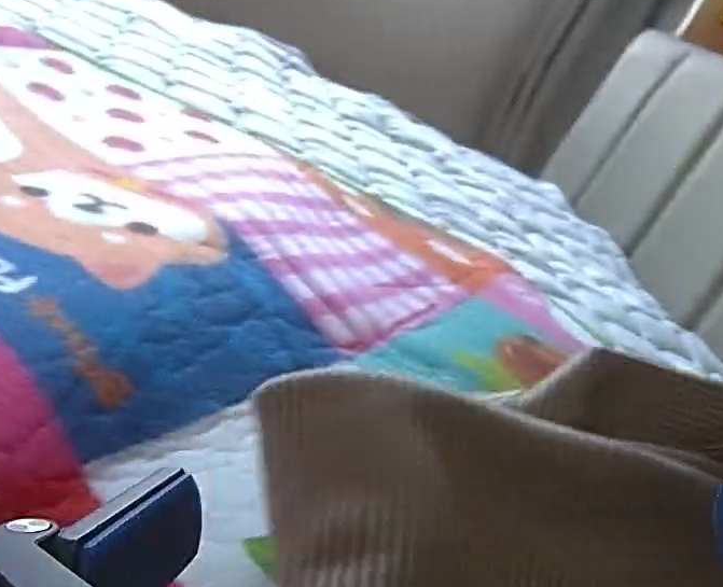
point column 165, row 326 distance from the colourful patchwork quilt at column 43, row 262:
6 cm
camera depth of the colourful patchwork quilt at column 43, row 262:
30 cm
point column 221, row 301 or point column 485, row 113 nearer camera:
point column 221, row 301
